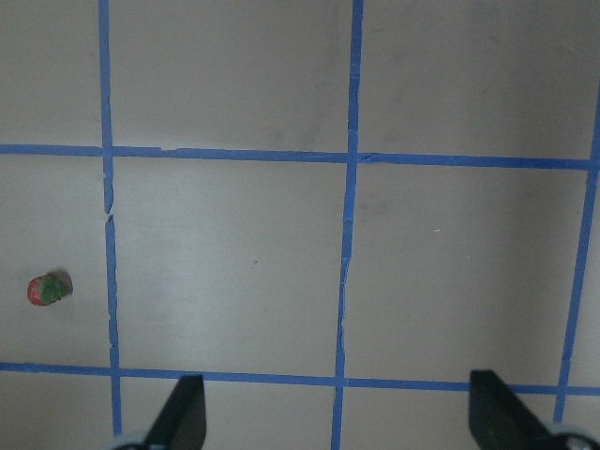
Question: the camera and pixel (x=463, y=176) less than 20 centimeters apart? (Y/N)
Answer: N

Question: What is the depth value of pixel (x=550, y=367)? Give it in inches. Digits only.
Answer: 18.1

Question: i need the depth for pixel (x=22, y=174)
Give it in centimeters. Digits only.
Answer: 44.1

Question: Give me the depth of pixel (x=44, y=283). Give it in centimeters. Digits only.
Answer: 43.4

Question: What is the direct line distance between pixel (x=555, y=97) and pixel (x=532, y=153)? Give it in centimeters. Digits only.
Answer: 5.6

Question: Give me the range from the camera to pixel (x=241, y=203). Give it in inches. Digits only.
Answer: 17.3

